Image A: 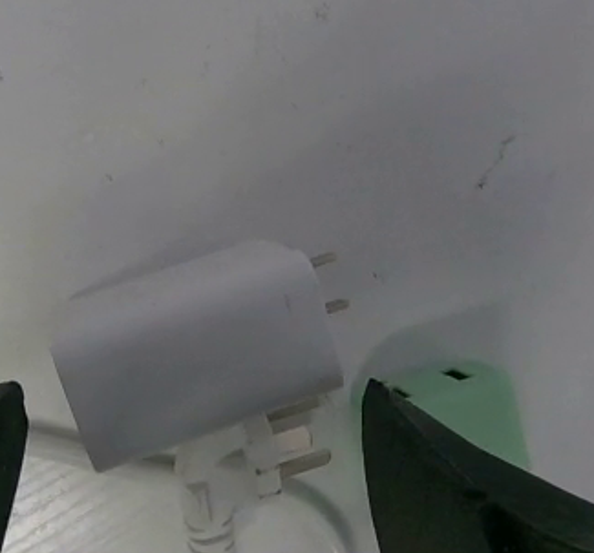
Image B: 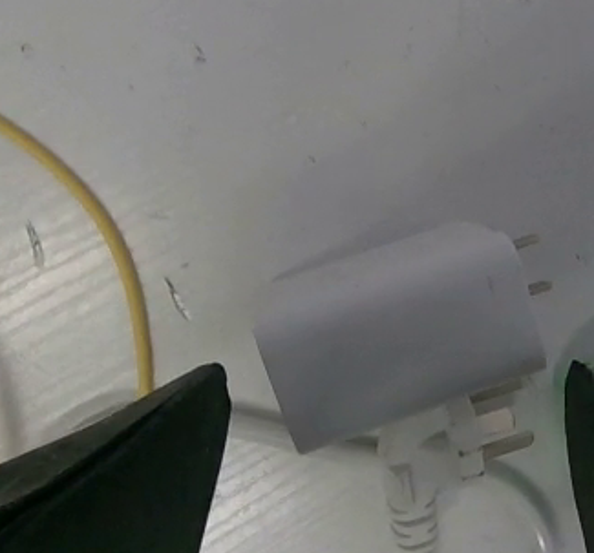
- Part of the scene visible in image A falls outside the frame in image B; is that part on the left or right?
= right
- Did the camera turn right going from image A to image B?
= no
